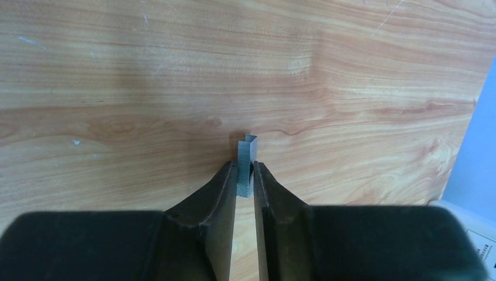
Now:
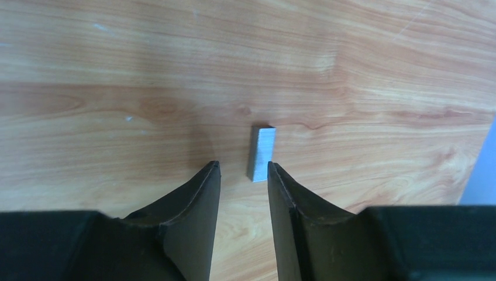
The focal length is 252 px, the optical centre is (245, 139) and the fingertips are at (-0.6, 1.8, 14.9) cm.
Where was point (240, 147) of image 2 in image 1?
[212, 162]
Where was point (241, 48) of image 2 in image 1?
[204, 54]
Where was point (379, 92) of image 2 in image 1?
[360, 90]
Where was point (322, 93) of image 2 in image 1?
[299, 97]
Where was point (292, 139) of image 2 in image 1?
[269, 147]
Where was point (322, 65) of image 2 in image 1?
[297, 67]
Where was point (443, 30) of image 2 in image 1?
[422, 22]
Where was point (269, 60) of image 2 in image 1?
[237, 65]
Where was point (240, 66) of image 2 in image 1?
[204, 74]
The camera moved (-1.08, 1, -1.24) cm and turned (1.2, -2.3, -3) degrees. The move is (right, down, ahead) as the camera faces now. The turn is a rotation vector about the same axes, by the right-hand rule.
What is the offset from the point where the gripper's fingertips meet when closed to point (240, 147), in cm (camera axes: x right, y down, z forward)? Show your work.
In image 1: (212, 162)
Lens distortion: small
With the camera's turn undone = (212, 162) rotated by (-1.2, 2.3, 3) degrees = (221, 166)
Disparity in x = 221 - 240 = -19 px
Pixels from centre = 221 - 245 = -24 px
Depth = (focal length × move right - pixels from centre × move ahead) / disparity = (252 × (-1.08) - (-24) × (-1.24)) / (-19) = (-272.16 - 29.76) / (-19) = -301.92 / (-19) = 15.9 cm
Right of the camera = (x - centre x) × depth / focal length = (240 - 245) × 15.9 / 252 = -0.3 cm
Down from the camera = (y - centre y) × depth / focal length = (147 - 139) × 15.9 / 252 = 0.5 cm
From the fingertips = (right, down, depth) - fingertips = (-0.3, 0.5, 15.9) - (-0.6, 1.8, 14.9) = (0.3, -1.3, 1.0) cm
Would the fingertips close on that exact spot? no
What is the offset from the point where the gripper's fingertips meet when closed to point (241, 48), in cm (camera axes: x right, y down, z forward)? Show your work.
In image 1: (204, 54)
Lens distortion: small
With the camera's turn undone = (204, 54) rotated by (-1.2, 2.3, 3) degrees = (219, 59)
Disparity in x = 219 - 241 = -22 px
Pixels from centre = 219 - 245 = -26 px
Depth = (focal length × move right - pixels from centre × move ahead) / disparity = (252 × (-1.08) - (-26) × (-1.24)) / (-22) = (-272.16 - 32.24) / (-22) = -304.4 / (-22) = 13.8 cm
Right of the camera = (x - centre x) × depth / focal length = (241 - 245) × 13.8 / 252 = -0.2 cm
Down from the camera = (y - centre y) × depth / focal length = (48 - 139) × 13.8 / 252 = -5.0 cm
From the fingertips = (right, down, depth) - fingertips = (-0.2, -5.0, 13.8) - (-0.6, 1.8, 14.9) = (0.4, -6.8, -1.1) cm
Would the fingertips close on that exact spot? no
